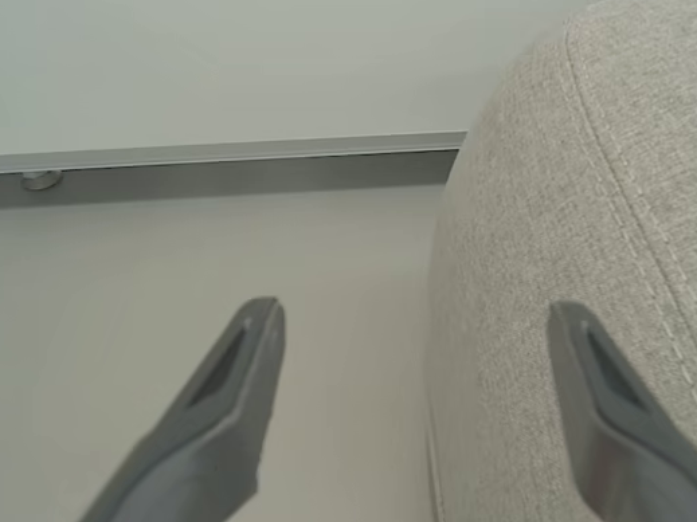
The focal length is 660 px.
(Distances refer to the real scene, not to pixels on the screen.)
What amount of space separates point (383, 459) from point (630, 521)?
0.420 metres

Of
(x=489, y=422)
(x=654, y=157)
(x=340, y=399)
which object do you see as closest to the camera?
(x=654, y=157)

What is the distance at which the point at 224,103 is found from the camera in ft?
1.903

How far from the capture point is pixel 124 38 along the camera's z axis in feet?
1.745

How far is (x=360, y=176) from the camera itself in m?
0.688

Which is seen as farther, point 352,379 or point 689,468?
point 352,379

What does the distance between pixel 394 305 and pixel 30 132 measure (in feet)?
1.159

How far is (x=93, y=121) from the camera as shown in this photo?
0.588 meters

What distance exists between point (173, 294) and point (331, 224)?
160mm

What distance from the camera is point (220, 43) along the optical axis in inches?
21.17

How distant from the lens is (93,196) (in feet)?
2.250

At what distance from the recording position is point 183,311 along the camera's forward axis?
580 millimetres

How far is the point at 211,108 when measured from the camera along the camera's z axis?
1.908 feet

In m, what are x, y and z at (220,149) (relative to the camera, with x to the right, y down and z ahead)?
(-0.116, -0.102, 0.614)

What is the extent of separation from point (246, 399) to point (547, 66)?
208mm

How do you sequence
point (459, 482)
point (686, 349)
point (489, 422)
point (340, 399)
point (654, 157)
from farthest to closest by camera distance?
point (340, 399)
point (459, 482)
point (489, 422)
point (654, 157)
point (686, 349)

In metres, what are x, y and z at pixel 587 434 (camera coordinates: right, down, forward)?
(0.031, 0.023, 0.083)

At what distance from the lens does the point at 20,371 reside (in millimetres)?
546

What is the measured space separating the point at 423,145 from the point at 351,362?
0.732ft

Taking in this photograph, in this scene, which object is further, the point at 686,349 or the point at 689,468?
the point at 686,349

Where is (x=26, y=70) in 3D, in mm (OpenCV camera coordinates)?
(-261, -155, 548)

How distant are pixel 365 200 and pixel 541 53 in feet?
1.339
